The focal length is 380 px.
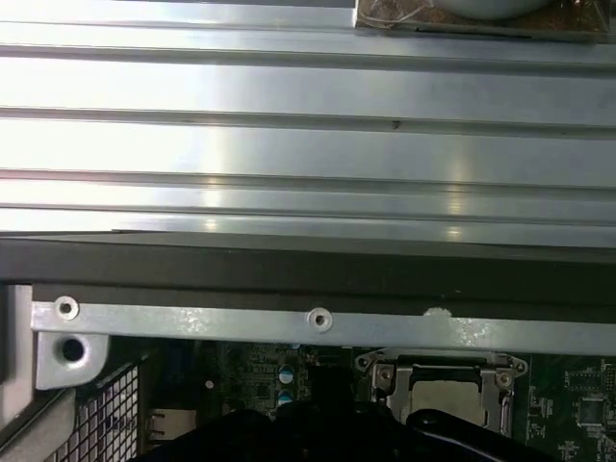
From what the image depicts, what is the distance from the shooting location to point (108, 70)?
9.81 inches

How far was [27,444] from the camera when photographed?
0.091 meters

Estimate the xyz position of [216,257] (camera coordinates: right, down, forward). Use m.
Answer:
(-0.018, 0.004, 0.074)

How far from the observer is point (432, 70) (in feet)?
0.823

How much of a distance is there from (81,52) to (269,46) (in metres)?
0.124

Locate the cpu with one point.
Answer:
[447,397]

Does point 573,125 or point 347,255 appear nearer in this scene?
point 347,255

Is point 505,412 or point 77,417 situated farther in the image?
point 505,412

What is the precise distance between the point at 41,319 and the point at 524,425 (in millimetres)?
262

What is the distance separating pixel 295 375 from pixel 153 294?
0.561ft

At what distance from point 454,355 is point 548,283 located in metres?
0.171

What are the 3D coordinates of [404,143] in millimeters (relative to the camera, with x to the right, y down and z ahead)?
(66, -62, 256)

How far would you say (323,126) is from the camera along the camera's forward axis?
25.5cm

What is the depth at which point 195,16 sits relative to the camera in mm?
248

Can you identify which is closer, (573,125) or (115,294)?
(115,294)

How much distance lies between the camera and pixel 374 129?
256mm

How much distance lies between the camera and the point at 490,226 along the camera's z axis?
26.1cm

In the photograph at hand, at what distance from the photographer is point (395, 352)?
9.01 inches
